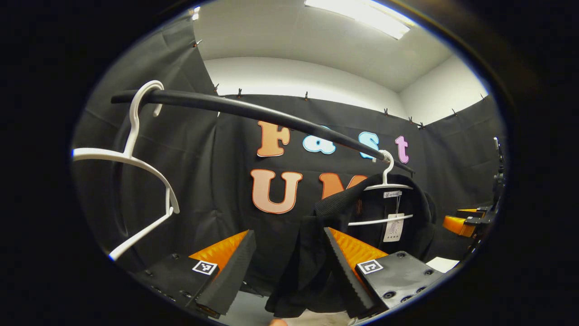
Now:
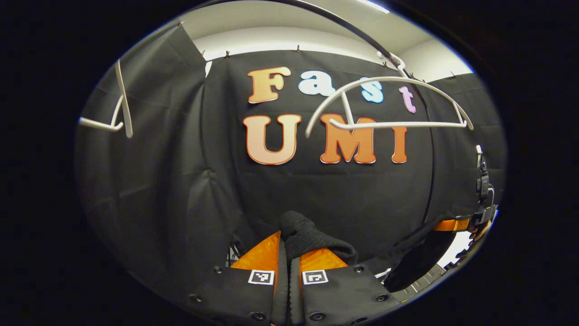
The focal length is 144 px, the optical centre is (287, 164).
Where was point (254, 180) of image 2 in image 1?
[256, 223]
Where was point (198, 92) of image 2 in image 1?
[210, 134]
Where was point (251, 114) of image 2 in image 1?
[258, 167]
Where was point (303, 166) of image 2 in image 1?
[300, 216]
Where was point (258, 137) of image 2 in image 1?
[263, 190]
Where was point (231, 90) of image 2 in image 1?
[241, 137]
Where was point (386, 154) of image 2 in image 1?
hidden
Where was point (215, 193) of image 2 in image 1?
[220, 230]
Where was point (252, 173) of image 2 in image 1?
[255, 217]
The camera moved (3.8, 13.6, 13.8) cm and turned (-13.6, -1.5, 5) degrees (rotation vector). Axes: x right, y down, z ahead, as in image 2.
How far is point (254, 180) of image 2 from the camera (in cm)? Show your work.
Match in image 1: (256, 223)
Lens distortion: too large to triangulate
Depth: about 80.4 cm
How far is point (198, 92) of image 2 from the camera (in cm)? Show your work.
Match in image 1: (210, 134)
Lens distortion: too large to triangulate
Depth: about 72.6 cm
